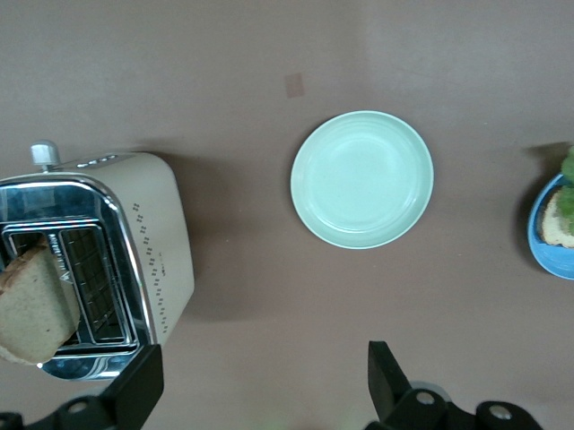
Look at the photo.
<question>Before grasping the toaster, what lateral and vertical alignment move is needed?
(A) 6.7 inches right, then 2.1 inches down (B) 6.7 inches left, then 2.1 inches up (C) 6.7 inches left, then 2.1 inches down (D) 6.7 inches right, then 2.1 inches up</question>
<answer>(B) 6.7 inches left, then 2.1 inches up</answer>
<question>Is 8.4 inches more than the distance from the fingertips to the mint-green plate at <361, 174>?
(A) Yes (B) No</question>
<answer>(B) No</answer>
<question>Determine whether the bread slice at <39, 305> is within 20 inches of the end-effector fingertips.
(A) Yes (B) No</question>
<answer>(A) Yes</answer>
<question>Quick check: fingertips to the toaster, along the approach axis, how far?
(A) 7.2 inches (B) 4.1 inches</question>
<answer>(A) 7.2 inches</answer>
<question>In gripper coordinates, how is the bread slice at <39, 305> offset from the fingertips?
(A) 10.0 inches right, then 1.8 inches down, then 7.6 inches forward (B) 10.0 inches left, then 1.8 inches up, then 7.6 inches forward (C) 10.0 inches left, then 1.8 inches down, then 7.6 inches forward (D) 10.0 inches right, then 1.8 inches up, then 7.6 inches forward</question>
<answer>(C) 10.0 inches left, then 1.8 inches down, then 7.6 inches forward</answer>
